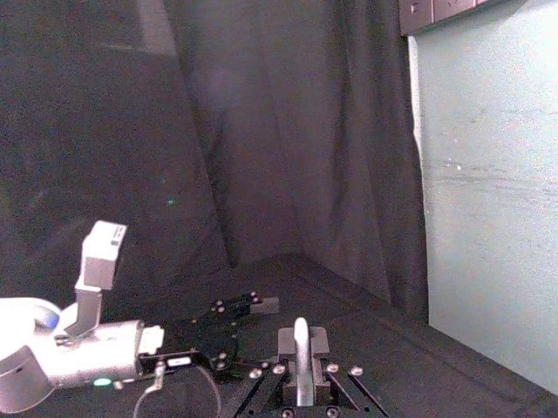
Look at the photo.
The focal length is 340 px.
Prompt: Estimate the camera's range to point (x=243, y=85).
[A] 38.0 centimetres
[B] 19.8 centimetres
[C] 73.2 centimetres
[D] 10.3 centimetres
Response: [C] 73.2 centimetres

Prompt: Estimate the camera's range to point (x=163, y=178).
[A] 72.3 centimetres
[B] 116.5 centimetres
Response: [A] 72.3 centimetres

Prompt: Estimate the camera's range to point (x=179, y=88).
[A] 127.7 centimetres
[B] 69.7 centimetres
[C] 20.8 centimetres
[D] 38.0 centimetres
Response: [B] 69.7 centimetres

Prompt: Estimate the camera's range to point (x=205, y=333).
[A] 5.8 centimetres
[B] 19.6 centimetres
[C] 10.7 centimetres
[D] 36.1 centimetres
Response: [D] 36.1 centimetres

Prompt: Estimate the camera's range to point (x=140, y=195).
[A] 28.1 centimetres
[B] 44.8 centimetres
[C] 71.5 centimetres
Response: [C] 71.5 centimetres

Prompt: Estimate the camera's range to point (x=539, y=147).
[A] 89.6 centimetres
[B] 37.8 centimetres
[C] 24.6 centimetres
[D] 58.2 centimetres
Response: [D] 58.2 centimetres

